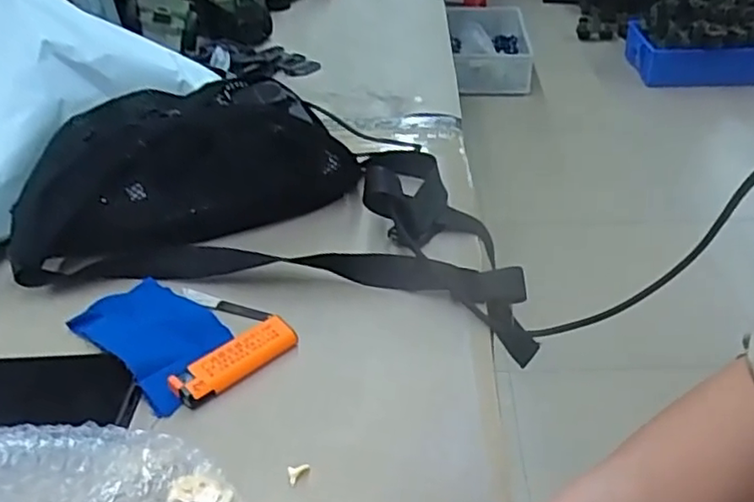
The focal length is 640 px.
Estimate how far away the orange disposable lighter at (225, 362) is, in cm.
40.3
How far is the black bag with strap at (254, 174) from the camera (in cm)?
49.7
